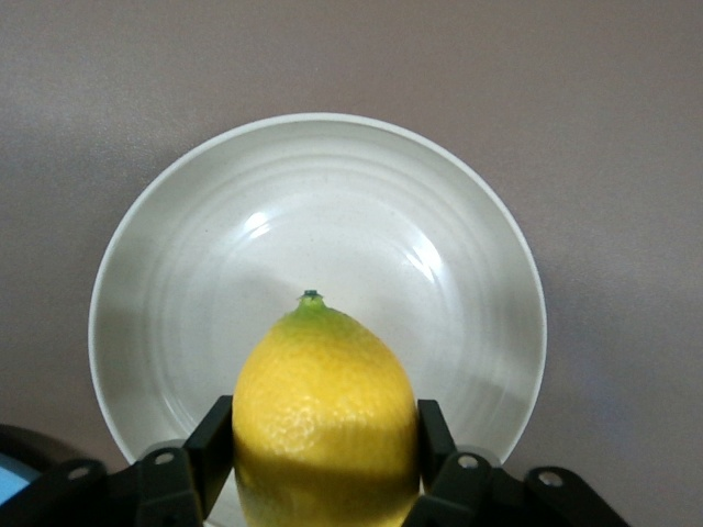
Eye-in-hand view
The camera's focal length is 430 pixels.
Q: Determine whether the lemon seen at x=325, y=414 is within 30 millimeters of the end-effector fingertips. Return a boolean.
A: False
